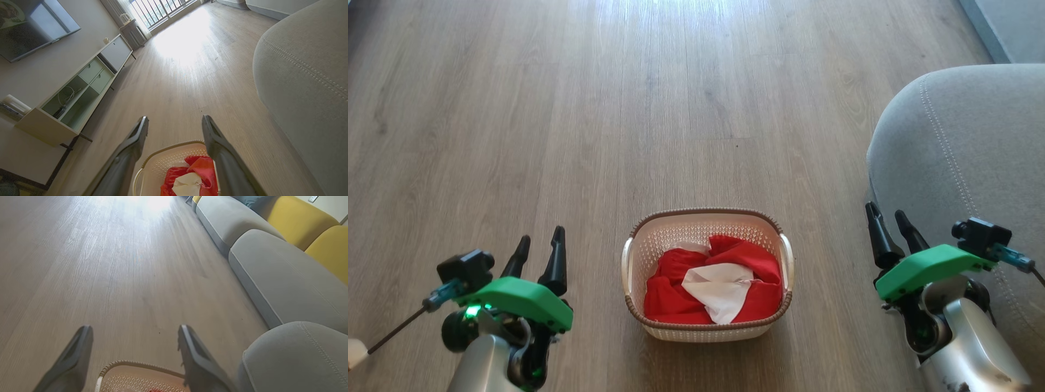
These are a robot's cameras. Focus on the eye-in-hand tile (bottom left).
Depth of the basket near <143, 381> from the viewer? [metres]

0.540 m

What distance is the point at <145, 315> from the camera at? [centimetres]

89.7 cm

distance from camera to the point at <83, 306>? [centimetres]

76.9 cm

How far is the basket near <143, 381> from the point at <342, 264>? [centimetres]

168.9 cm

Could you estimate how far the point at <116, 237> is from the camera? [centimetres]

132.2 cm

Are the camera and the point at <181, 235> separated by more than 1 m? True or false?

true

